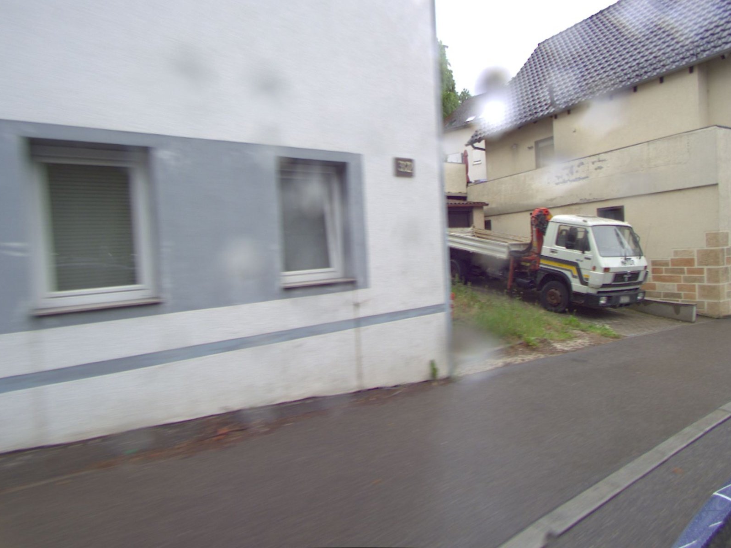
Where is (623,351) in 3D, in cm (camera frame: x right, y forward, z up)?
(415, 731, -120)

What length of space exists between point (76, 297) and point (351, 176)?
9.06ft

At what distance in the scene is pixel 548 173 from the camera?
1559 centimetres

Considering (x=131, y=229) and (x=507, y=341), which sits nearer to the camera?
(x=131, y=229)

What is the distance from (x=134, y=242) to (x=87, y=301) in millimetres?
596

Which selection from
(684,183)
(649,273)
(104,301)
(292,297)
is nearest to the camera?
(104,301)

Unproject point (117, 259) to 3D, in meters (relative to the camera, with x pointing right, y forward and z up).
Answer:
(-2.17, 3.95, 0.12)

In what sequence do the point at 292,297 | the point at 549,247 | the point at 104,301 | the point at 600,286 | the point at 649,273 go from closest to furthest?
the point at 104,301 < the point at 292,297 < the point at 600,286 < the point at 549,247 < the point at 649,273

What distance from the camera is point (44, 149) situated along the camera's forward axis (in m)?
3.44

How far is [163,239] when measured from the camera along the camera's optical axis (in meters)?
3.74

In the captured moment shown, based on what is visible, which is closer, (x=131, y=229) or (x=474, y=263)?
(x=131, y=229)

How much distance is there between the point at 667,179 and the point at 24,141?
1404 cm

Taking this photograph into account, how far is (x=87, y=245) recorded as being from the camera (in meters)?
3.82

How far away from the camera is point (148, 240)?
153 inches

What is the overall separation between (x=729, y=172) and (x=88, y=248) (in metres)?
13.9

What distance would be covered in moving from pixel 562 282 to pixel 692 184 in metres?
4.62

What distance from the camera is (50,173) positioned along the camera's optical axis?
146 inches

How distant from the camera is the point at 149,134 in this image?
11.9 feet

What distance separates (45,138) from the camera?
329 cm

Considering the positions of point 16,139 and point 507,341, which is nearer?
point 16,139

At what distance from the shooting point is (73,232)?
3726 millimetres

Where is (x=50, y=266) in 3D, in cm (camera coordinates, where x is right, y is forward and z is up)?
(-244, 351, 6)

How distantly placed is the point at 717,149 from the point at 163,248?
1312 centimetres
